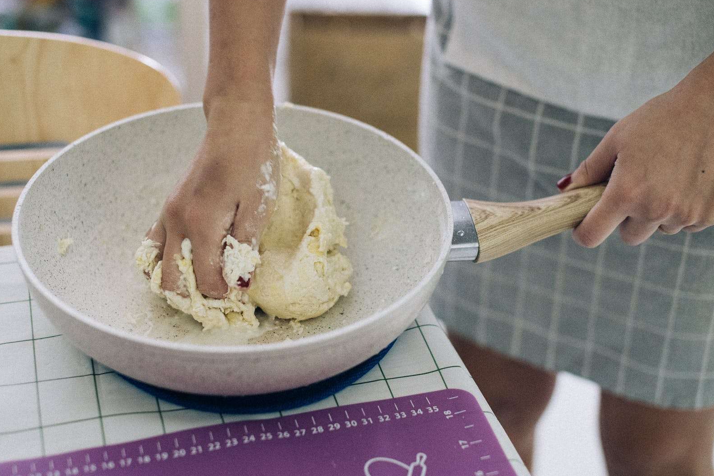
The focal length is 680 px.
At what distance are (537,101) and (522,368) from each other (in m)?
0.50

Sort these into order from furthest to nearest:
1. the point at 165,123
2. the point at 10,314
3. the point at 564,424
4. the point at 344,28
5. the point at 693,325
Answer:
the point at 344,28, the point at 564,424, the point at 693,325, the point at 165,123, the point at 10,314

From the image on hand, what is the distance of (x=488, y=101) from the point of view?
101 cm

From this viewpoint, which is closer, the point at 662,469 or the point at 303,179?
the point at 303,179

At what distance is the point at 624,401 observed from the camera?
1.14 metres

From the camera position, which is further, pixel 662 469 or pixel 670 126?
pixel 662 469

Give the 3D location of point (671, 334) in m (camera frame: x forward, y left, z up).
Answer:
(1.02, -0.47, -0.15)

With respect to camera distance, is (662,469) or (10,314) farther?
(662,469)

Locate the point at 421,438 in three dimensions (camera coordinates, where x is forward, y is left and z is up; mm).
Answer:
(571, -54, -168)

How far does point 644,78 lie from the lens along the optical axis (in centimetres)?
88

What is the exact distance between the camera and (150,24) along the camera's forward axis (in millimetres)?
2189

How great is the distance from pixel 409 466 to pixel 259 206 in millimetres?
281

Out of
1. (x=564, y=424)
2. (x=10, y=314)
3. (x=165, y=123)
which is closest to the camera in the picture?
(x=10, y=314)

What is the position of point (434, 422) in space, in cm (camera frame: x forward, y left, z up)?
(59, -7, -16)

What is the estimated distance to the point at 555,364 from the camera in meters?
1.14

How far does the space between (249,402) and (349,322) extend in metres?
0.17

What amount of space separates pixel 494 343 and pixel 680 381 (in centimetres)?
30

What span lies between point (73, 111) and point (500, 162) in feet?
2.13

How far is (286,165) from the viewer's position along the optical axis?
0.76 m

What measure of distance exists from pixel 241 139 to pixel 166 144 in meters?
0.22

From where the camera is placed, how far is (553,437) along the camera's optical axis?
1555 mm

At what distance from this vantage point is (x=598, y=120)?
3.06 ft

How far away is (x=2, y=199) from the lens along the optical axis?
37.4 inches
